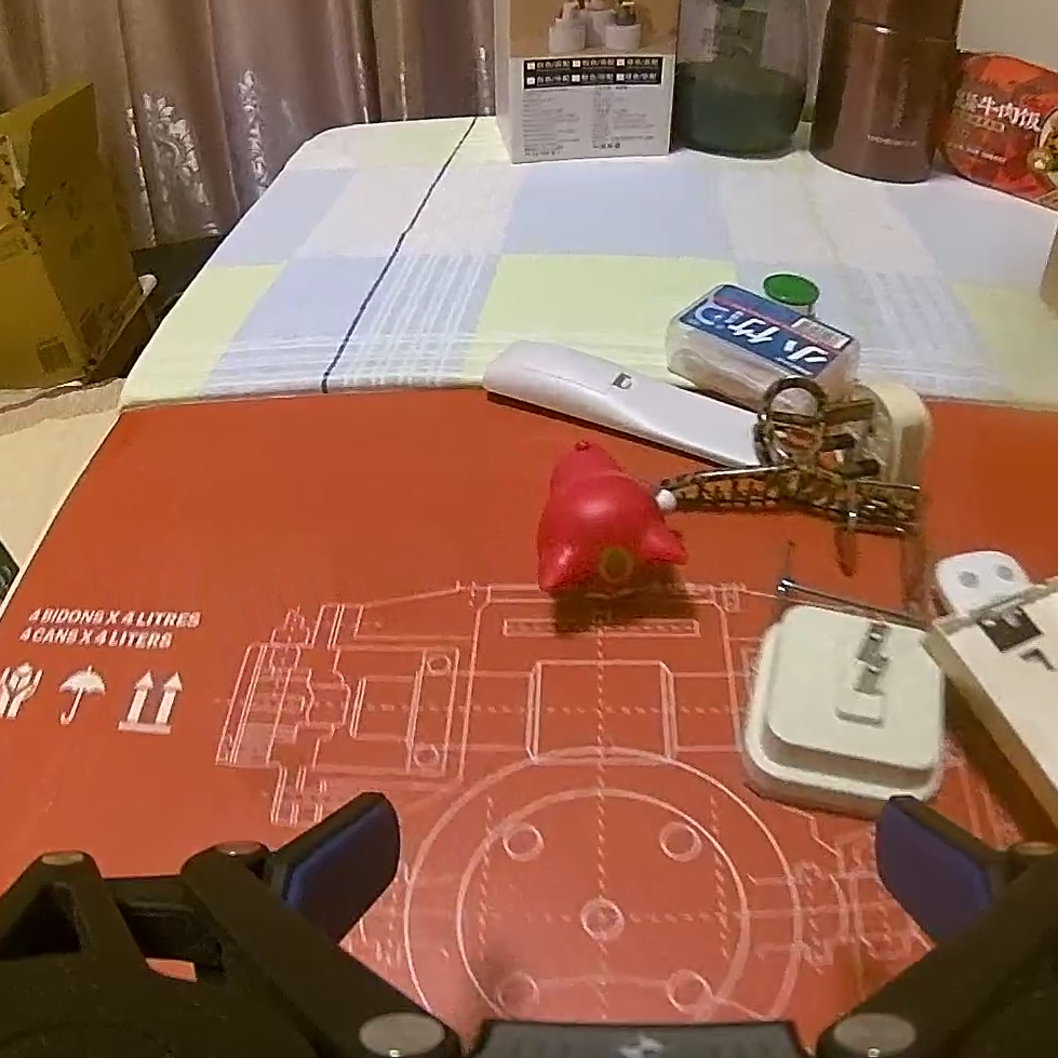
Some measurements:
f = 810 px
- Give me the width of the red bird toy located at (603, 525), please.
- Around 0.042m across.
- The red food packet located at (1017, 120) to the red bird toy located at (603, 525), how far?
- Straight line: 0.611m.
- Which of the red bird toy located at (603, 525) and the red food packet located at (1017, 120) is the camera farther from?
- the red food packet
